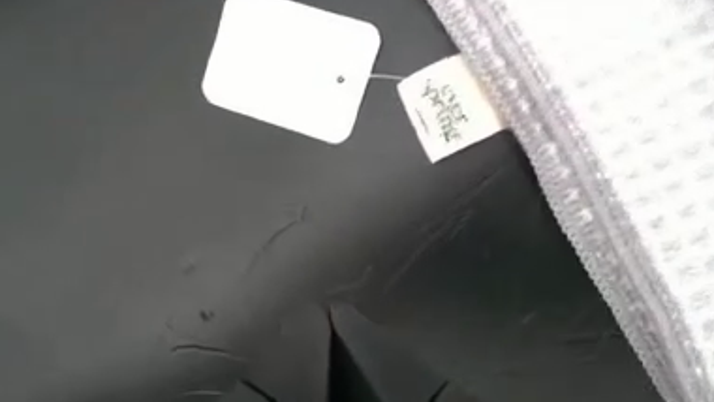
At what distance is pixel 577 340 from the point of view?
0.172m

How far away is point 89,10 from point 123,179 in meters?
0.058

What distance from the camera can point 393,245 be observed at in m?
0.180

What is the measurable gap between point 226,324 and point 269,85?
0.076m

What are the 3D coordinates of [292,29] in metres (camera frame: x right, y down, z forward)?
(-0.020, -0.051, 0.181)

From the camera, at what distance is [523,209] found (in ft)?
0.568

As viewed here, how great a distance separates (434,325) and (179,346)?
0.083 m

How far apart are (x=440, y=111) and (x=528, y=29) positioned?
0.030 meters

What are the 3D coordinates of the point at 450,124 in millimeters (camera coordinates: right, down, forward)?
(25, -21, 175)

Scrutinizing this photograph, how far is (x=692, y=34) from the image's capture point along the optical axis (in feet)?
0.536

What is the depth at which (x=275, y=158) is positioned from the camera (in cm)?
18.5

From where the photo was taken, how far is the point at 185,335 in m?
0.194

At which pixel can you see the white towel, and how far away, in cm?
[662,130], 16.5 cm

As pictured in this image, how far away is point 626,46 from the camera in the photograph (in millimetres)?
166

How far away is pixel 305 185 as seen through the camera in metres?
0.184
